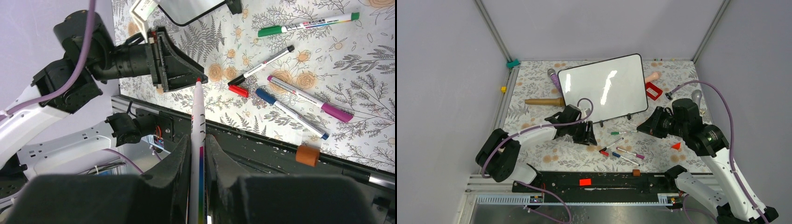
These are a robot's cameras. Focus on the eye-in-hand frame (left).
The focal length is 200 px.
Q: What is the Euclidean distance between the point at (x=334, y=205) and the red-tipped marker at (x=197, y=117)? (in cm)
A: 11.7 cm.
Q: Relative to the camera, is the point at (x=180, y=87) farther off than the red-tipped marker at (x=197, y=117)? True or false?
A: True.
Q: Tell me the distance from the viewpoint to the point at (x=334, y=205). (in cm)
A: 3.1 cm.
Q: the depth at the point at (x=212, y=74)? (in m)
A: 0.456 m.
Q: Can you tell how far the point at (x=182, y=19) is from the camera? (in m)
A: 0.445 m.
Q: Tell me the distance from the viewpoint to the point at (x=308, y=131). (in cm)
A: 34.0 cm.
